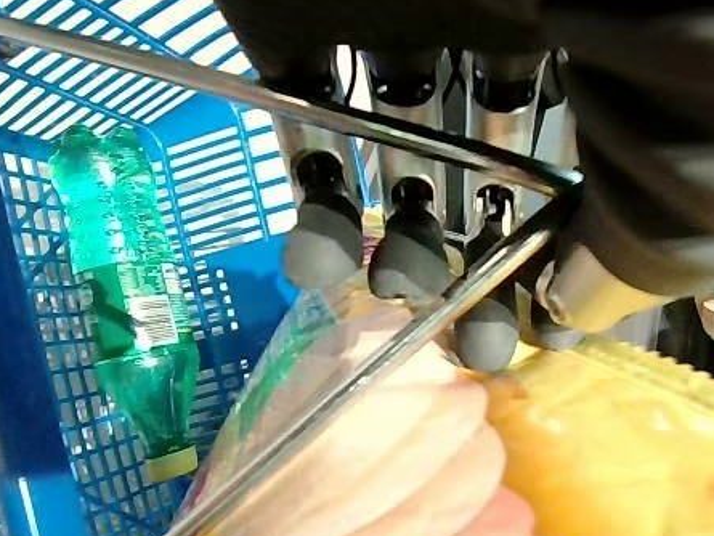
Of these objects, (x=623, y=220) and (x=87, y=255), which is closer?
(x=623, y=220)

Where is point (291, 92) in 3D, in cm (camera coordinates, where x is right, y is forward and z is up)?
(-1.2, 10.3, 3.3)

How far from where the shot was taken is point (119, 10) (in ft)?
1.003

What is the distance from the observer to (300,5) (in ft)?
0.252

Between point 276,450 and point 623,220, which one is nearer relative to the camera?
point 623,220

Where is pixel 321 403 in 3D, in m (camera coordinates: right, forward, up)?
(-0.008, 0.111, -0.031)

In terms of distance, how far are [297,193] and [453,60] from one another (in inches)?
1.98

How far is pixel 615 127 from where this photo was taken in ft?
0.190

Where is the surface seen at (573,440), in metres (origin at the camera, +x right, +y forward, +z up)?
(0.042, 0.091, -0.034)

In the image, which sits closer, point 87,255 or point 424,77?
point 424,77

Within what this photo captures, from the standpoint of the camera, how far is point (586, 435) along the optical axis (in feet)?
0.302

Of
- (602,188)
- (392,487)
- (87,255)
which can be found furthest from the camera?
(87,255)

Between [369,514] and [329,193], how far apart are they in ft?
0.228

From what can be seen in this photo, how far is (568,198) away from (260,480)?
0.290 feet

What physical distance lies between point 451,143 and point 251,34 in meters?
0.040

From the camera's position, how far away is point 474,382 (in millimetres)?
113

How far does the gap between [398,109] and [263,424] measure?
0.266 feet

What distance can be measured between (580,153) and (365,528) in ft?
0.243

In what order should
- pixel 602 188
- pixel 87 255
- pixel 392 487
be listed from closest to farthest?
1. pixel 602 188
2. pixel 392 487
3. pixel 87 255

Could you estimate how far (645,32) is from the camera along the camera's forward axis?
48mm

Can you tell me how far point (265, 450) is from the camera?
11.3 cm

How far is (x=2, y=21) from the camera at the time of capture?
0.113 metres

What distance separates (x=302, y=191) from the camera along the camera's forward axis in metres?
0.123
